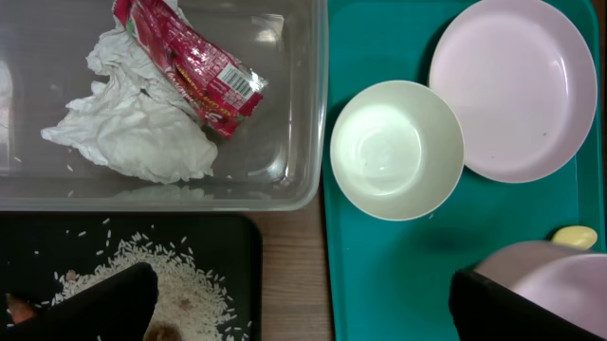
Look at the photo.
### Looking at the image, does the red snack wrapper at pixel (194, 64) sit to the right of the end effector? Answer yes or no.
no

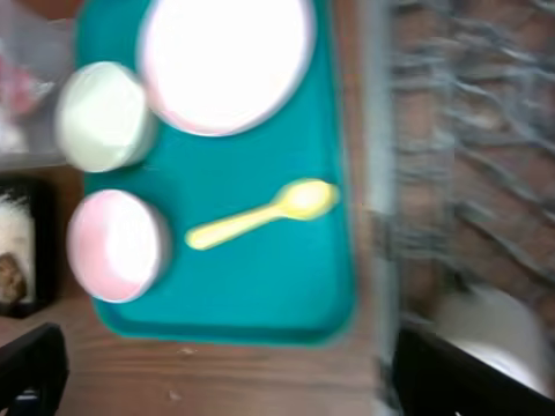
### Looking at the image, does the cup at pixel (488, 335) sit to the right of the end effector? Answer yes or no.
yes

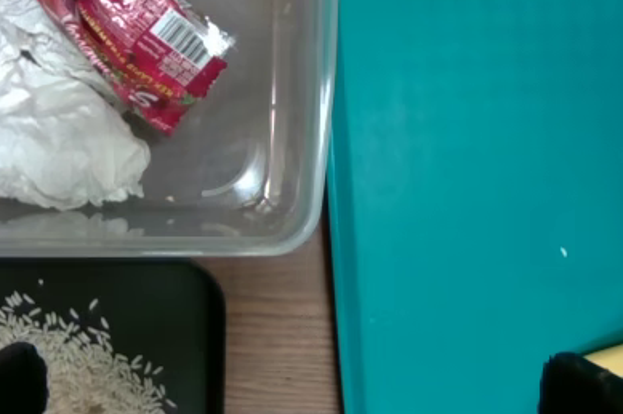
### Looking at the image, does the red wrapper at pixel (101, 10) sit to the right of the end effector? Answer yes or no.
no

